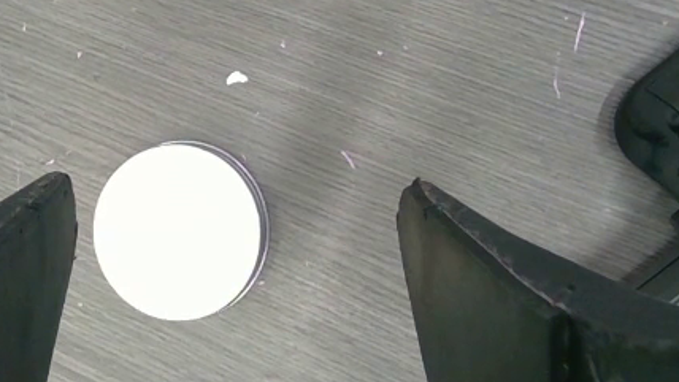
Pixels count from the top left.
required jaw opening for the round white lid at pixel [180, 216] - 8.2 cm.
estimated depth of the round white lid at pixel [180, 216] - 31.9 cm.
